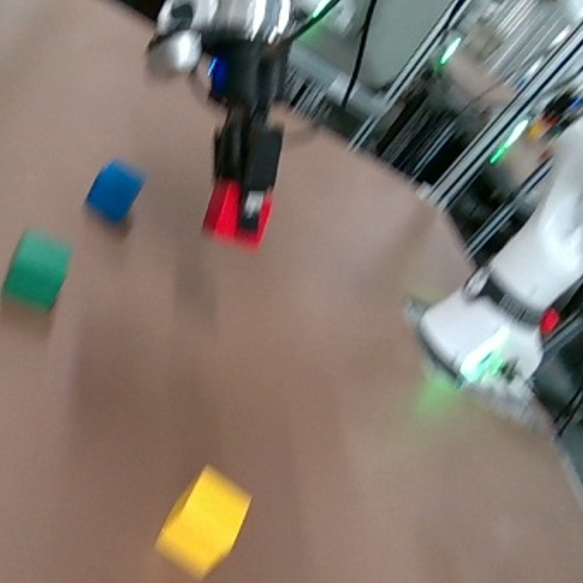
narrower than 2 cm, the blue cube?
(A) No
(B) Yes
(A)
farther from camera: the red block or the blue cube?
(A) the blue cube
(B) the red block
(A)
